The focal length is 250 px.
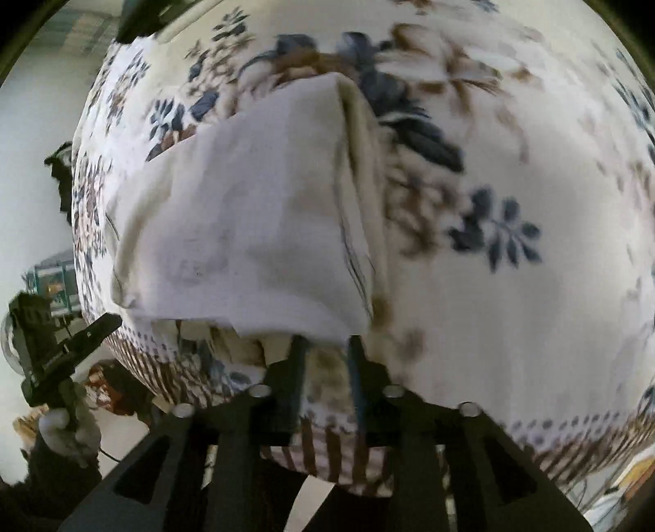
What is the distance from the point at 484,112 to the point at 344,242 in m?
0.126

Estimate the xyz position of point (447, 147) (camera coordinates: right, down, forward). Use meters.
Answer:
(0.074, -0.080, 0.127)

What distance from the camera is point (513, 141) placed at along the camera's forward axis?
0.353ft

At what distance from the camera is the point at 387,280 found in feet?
0.528

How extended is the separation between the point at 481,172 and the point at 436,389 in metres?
0.156

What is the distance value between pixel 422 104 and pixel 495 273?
0.389ft

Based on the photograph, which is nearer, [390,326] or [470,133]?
[470,133]

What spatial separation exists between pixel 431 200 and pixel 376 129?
5.9 centimetres

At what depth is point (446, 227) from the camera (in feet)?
0.462

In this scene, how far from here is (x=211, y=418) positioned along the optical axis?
6.5cm

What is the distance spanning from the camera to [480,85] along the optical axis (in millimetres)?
104

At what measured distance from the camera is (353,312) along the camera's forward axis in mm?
130

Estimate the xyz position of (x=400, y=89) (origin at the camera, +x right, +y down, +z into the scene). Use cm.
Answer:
(4.9, -12.3, 12.6)

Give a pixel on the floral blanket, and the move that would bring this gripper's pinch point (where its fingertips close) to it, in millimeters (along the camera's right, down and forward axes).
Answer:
[511,163], offset (114, -107, -16)

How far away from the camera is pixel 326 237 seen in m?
0.124

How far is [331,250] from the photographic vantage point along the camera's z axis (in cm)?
12.5
